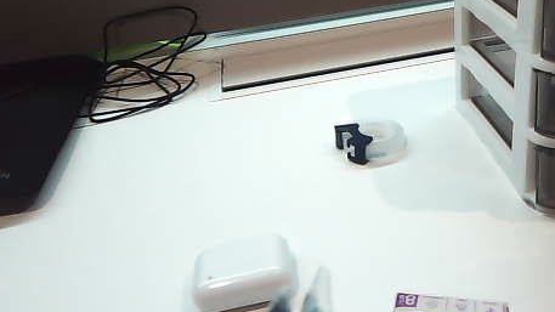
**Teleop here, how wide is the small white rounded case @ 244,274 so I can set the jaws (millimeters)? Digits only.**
40

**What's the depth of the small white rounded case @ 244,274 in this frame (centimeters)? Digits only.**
30.3

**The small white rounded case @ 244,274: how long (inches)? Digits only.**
2.2

